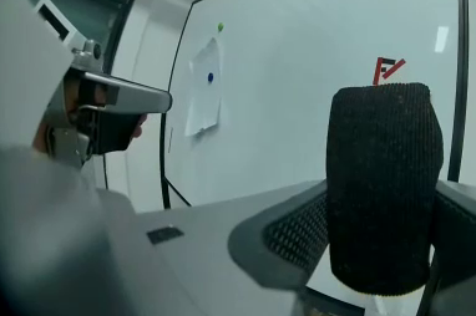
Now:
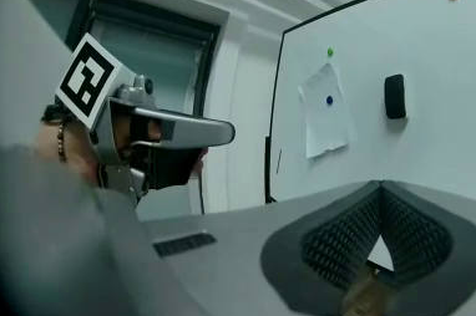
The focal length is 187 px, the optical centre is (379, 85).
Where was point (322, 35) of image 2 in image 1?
[214, 9]
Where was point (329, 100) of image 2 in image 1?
[210, 77]
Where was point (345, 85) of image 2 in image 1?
[225, 63]
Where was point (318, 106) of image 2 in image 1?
[201, 82]
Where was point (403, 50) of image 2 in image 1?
[276, 31]
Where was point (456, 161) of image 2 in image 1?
[303, 151]
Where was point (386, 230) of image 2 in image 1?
on the gripper
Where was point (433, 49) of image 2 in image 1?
[301, 32]
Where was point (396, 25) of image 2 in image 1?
[278, 5]
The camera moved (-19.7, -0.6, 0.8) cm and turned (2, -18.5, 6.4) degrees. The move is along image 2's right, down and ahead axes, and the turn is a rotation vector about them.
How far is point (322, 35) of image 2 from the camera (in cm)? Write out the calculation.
Same point in image 1: (214, 9)
Lens distortion: too large to triangulate
Depth ≈ 75.2 cm
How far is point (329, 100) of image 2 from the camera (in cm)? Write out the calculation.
Same point in image 1: (210, 77)
Lens distortion: too large to triangulate
Depth ≈ 65.6 cm
